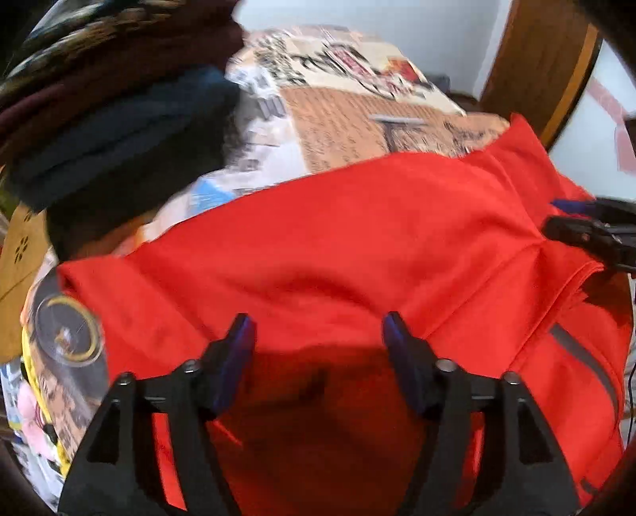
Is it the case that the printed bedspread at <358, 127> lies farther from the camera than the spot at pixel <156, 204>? yes
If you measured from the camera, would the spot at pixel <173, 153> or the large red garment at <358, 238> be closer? the large red garment at <358, 238>
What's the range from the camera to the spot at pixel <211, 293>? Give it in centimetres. roughly 11.9 cm
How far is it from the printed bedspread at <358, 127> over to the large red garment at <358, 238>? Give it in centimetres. roughly 17.1 cm
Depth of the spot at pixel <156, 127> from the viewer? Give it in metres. roughly 0.141 m
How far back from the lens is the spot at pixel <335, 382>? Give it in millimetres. roughly 104 mm
